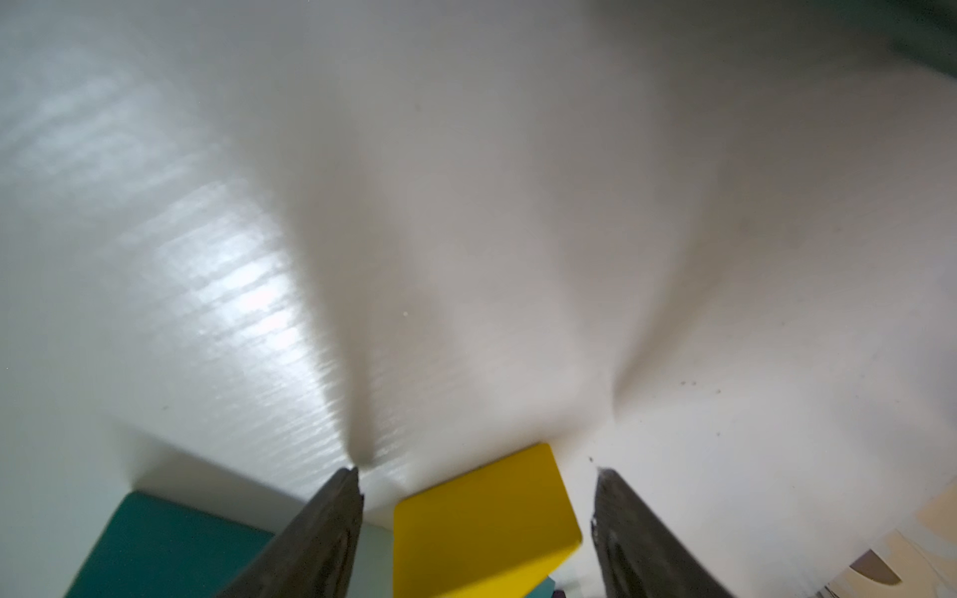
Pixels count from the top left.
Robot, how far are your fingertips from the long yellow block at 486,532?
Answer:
Looks like 1.3cm.
